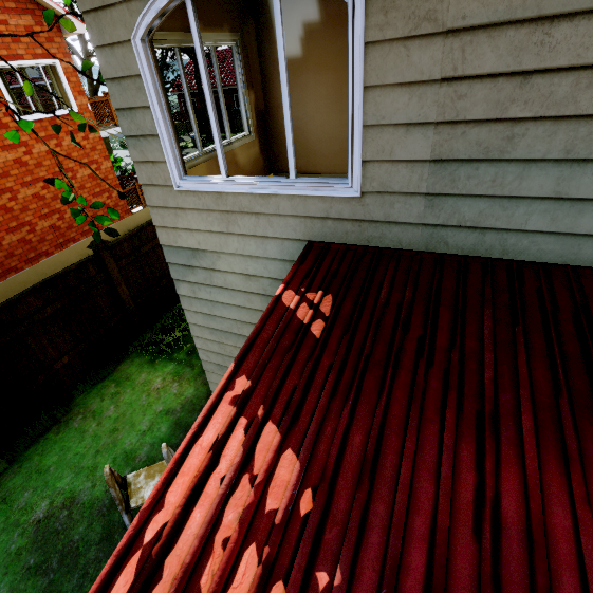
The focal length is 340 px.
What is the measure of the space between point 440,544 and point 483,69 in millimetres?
2602

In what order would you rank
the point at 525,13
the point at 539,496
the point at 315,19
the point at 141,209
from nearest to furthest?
the point at 539,496 → the point at 525,13 → the point at 315,19 → the point at 141,209

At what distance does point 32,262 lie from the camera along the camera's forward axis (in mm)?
10060

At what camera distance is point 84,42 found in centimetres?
1964

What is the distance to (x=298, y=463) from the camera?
69.9 inches

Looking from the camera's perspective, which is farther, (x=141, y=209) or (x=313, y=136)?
(x=141, y=209)

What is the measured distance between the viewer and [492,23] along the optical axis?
2001 millimetres

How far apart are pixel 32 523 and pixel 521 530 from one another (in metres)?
6.23

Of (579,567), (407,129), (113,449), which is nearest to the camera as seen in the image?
(579,567)

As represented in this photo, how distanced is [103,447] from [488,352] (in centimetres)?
616

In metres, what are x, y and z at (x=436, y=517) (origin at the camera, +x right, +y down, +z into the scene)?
(0.62, 0.99, 1.55)

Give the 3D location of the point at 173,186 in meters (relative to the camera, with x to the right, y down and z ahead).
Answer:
(-1.31, -1.17, 3.55)

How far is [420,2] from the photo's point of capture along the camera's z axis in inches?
81.4

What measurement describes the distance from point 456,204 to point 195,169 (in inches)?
128

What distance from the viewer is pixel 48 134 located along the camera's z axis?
9.92m

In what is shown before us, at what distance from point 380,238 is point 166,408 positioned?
5.23m

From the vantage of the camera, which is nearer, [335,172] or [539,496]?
[539,496]

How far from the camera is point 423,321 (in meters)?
2.40

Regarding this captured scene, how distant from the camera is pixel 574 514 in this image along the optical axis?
1500 millimetres

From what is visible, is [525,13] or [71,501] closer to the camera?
[525,13]

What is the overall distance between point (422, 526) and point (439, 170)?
2.26 m

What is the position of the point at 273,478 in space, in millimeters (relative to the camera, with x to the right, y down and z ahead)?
(-125, 943, 1757)

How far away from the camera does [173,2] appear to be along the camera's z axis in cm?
259
